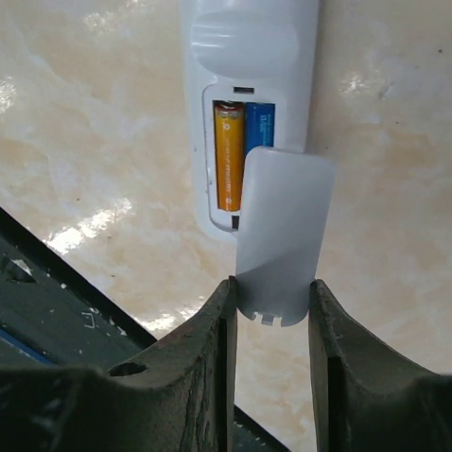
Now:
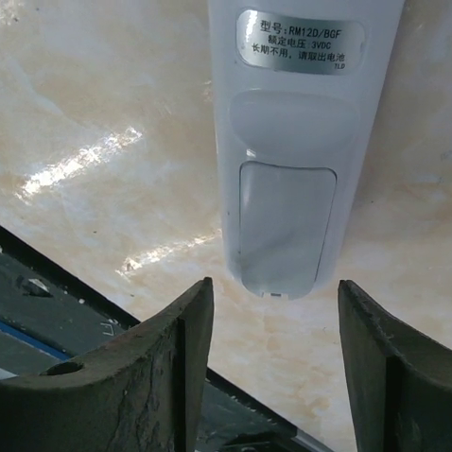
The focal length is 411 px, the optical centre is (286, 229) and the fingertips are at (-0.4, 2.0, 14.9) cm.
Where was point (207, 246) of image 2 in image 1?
[182, 208]
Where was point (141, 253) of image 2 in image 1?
[121, 223]
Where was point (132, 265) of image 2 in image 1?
[113, 237]
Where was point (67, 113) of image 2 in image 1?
[56, 71]
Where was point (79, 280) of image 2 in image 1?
[62, 259]
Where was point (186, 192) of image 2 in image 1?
[161, 148]
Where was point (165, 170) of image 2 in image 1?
[141, 125]
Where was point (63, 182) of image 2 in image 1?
[50, 144]
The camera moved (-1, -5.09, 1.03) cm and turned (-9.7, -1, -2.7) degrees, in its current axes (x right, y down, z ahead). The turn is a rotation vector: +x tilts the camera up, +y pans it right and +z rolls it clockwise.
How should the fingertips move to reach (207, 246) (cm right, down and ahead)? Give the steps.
In image 1: (182, 208)
Lens distortion: small
Without the rotation = (182, 208) rotated by (9.7, 1, 2.7) degrees = (190, 132)
Shift in y = 132 - 246 = -114 px
Pixels from centre = 132 - 229 = -97 px
Depth = (focal length * move down - pixels from centre * move ahead) / shift = (411 * (-5.09) - (-97) * 1.03) / (-114) = (-2091.99 - (-99.91)) / (-114) = -1992.08 / (-114) = 17.5 cm
Right of the camera = (x - centre x) * depth / focal length = (207 - 286) * 17.5 / 411 = -3.4 cm
Down from the camera = (y - centre y) * depth / focal length = (246 - 229) * 17.5 / 411 = 0.7 cm
Offset = (right, down, depth) - fingertips = (-3.4, 0.7, 17.5) - (-0.4, 2.0, 14.9) = (-3.0, -1.3, 2.6) cm
Between the fingers? no
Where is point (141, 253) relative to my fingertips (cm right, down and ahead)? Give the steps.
In image 1: (121, 223)
Lens distortion: small
Without the rotation = (121, 223) rotated by (9.7, 1, 2.7) degrees = (128, 145)
Shift in y = 145 - 253 = -108 px
Pixels from centre = 145 - 229 = -84 px
Depth = (focal length * move down - pixels from centre * move ahead) / shift = (411 * (-5.09) - (-84) * 1.03) / (-108) = (-2091.99 - (-86.52)) / (-108) = -2005.47 / (-108) = 18.6 cm
Right of the camera = (x - centre x) * depth / focal length = (141 - 286) * 18.6 / 411 = -6.6 cm
Down from the camera = (y - centre y) * depth / focal length = (253 - 229) * 18.6 / 411 = 1.1 cm
Offset = (right, down, depth) - fingertips = (-6.6, 1.1, 18.6) - (-0.4, 2.0, 14.9) = (-6.2, -0.9, 3.7) cm
Between the fingers? no
